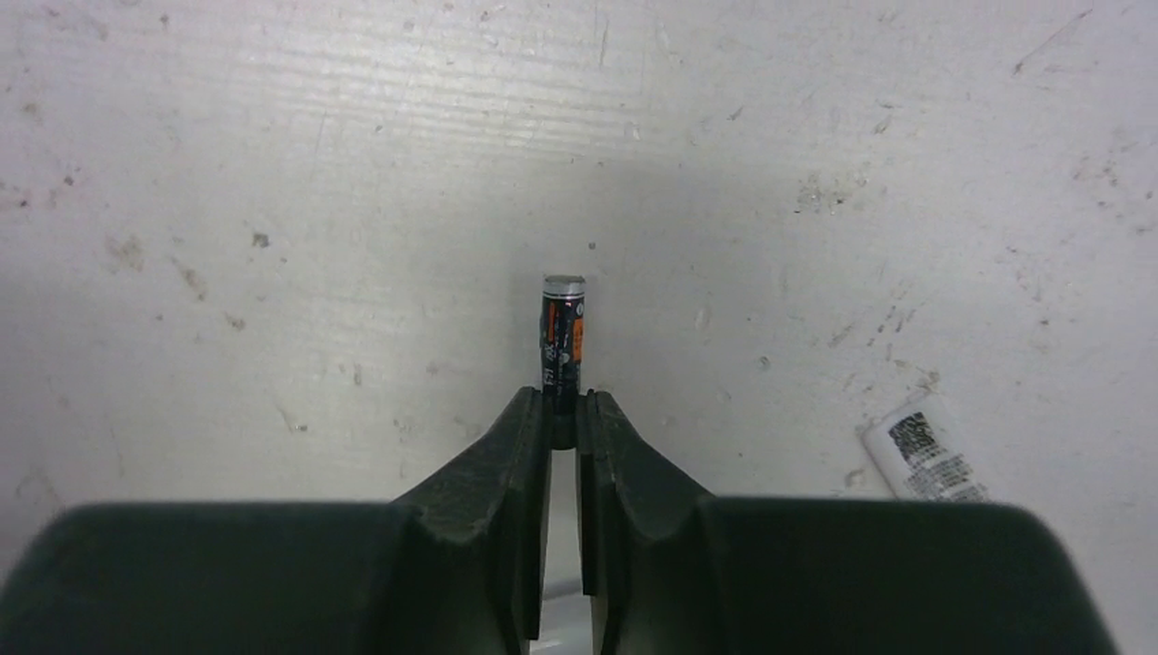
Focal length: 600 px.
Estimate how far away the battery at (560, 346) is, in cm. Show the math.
Physical span: about 3.3 cm
Edges: (558, 415), (563, 276)
Apparent span = sqrt((563 - 558)^2 + (415 - 276)^2) = 139 px
Distance = focal length * physical span / apparent span = 600 * 3.3 / 139 = 14.2 cm
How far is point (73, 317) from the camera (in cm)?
14.7
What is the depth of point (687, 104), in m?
0.142
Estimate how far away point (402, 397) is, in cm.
15.7
